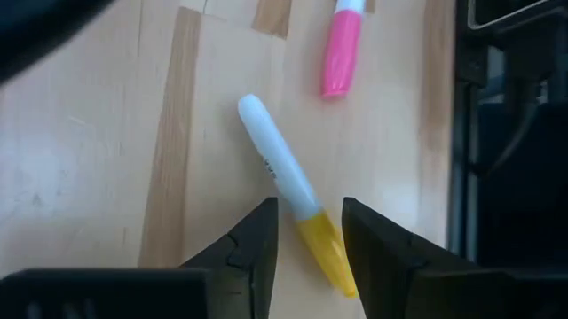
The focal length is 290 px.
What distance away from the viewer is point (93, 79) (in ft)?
0.30

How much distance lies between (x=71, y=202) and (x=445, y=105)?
16.8cm

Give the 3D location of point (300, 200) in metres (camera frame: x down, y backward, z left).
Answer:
(0.014, -0.106, -0.005)

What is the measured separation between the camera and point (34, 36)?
87 millimetres

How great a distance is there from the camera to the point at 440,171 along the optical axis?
14.6 centimetres

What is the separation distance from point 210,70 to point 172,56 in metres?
0.01

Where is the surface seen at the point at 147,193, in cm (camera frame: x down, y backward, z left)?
(1.0, -9.6, 4.6)

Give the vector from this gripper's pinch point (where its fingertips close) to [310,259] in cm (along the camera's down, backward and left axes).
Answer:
(2.0, -0.7, 0.0)

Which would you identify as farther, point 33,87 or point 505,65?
point 505,65

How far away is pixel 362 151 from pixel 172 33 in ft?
0.29

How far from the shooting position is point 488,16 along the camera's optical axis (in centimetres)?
13.9

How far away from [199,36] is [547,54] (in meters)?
0.15

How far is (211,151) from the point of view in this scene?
0.345ft

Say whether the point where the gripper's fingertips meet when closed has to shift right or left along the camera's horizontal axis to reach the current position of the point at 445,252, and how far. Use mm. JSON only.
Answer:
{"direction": "right", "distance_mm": 27}

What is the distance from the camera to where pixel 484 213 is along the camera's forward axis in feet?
0.51

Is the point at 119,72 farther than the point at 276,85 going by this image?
No

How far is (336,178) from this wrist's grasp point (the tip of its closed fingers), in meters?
0.02

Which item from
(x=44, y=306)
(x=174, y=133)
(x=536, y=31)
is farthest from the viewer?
(x=536, y=31)

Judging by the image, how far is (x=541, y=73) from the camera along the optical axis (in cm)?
12.7

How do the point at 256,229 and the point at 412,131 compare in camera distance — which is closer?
the point at 256,229

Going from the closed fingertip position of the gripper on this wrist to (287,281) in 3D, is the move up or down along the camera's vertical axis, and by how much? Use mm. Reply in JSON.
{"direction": "down", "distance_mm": 28}

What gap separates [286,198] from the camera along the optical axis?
108 mm

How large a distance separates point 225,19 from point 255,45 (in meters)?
0.01

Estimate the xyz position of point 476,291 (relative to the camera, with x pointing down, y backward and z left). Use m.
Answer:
(0.019, -0.043, -0.028)

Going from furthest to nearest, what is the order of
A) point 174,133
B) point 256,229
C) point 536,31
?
point 536,31
point 174,133
point 256,229

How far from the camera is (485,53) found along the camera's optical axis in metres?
0.15

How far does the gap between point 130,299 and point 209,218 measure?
0.07 metres
